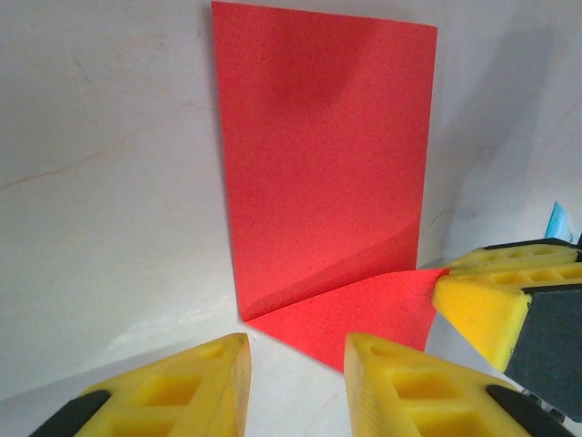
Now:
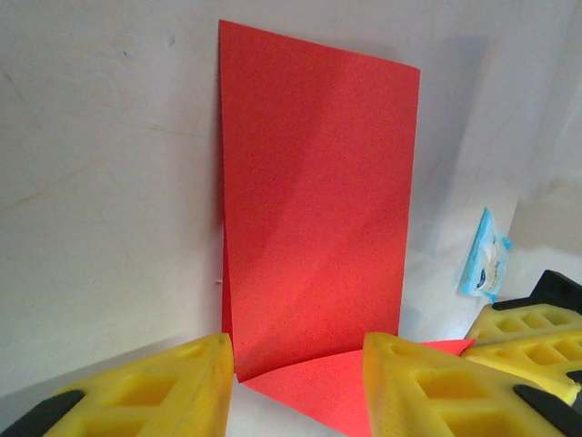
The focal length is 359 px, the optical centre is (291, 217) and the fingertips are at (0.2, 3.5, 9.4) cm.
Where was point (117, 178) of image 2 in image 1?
[160, 144]
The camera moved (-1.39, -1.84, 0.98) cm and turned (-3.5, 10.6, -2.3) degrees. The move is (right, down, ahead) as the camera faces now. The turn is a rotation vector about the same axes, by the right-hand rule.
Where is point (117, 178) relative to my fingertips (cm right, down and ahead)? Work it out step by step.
Same point in image 1: (160, 144)
Lens distortion: small
Without the rotation = (160, 144) rotated by (3.5, -10.6, 2.3) degrees = (79, 106)
Shift in y = 106 - 178 = -72 px
Pixels from centre = 106 - 217 = -111 px
Depth = (focal length * move down - pixels from centre * move ahead) / shift = (359 * (-1.84) - (-111) * 0.98) / (-72) = (-660.56 - (-108.78)) / (-72) = -551.78 / (-72) = 7.7 cm
Right of the camera = (x - centre x) * depth / focal length = (117 - 291) * 7.7 / 359 = -3.7 cm
Down from the camera = (y - centre y) * depth / focal length = (178 - 217) * 7.7 / 359 = -0.8 cm
From the fingertips = (right, down, depth) - fingertips = (-3.7, -0.8, 7.7) - (0.2, 3.5, 9.4) = (-3.9, -4.3, -1.7) cm
Between the fingers? no
